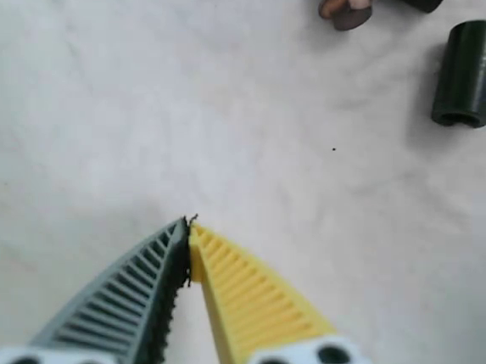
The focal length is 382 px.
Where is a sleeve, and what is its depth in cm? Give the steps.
Location: (460, 72)
Edges: (458, 25), (458, 123)
Span in the image = 123 - 25 = 98 px
Real span: about 3.5 cm
Depth = focal length * real span / span in the image = 382 * 3.5 / 98 = 13.6 cm
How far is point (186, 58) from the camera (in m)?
0.150
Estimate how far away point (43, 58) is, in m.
0.152
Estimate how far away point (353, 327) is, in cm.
13.3
